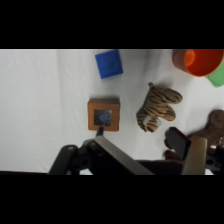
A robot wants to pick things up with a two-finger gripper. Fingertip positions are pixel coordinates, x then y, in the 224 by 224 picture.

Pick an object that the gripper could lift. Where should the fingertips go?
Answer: [[163, 120], [173, 86]]

